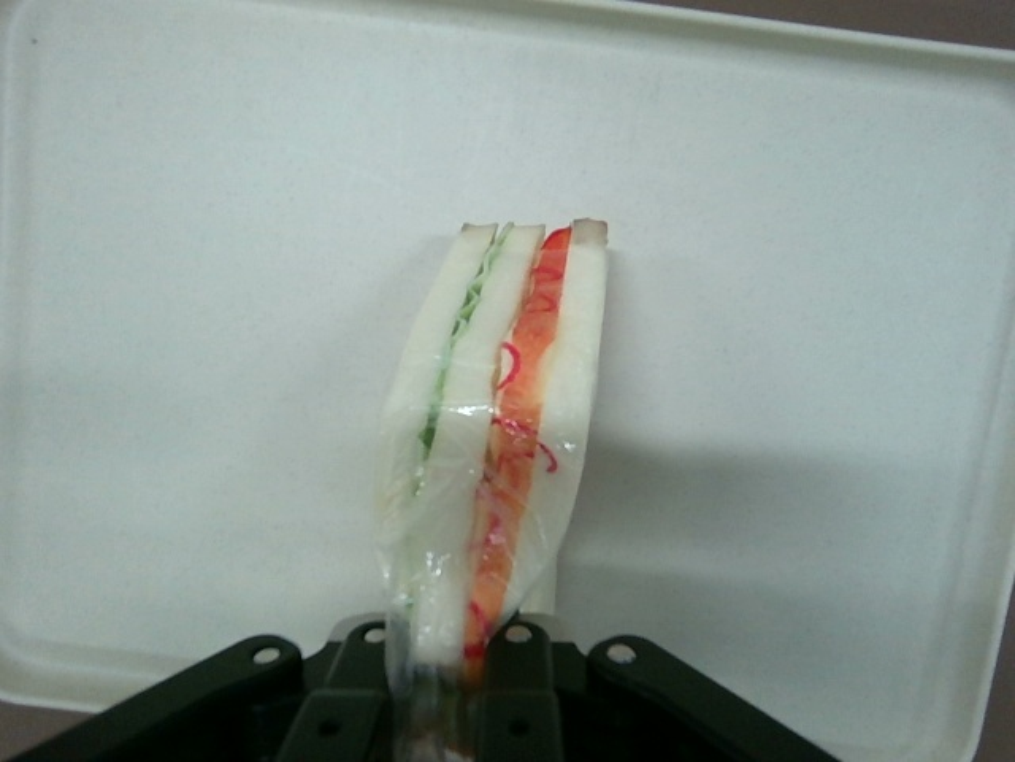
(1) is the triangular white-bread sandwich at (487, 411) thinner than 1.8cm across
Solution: no
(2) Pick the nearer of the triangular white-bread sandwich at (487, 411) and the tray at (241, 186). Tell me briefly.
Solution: The triangular white-bread sandwich is closest.
